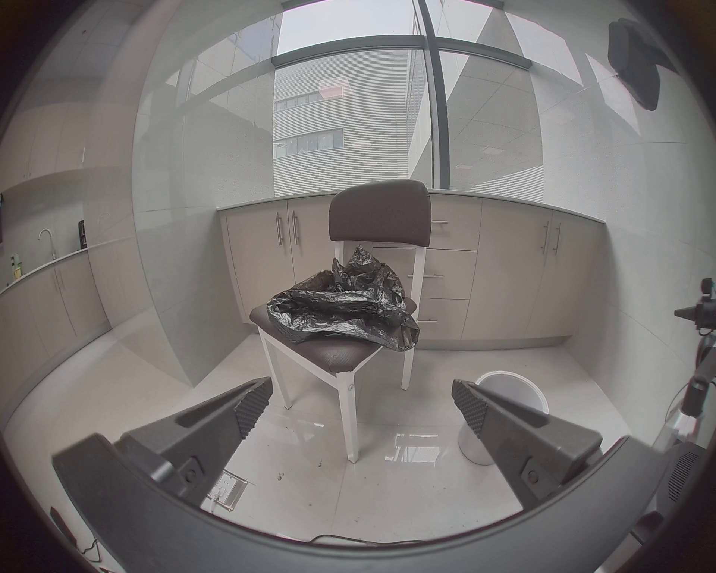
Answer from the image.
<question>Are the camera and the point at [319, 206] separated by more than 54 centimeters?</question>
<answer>Yes</answer>
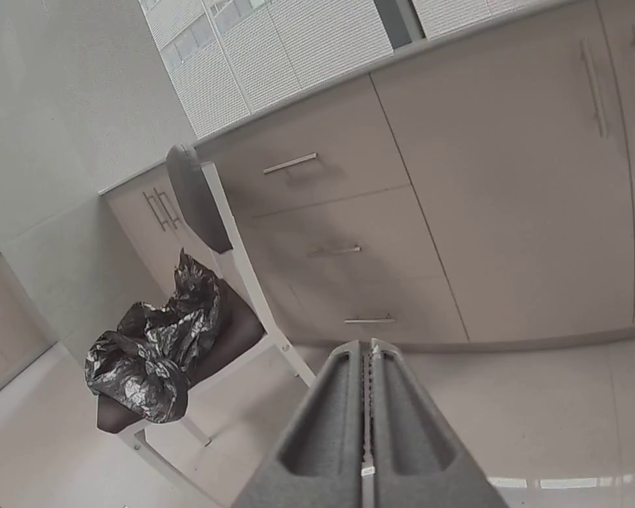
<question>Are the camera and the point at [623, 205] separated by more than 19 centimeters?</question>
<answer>Yes</answer>
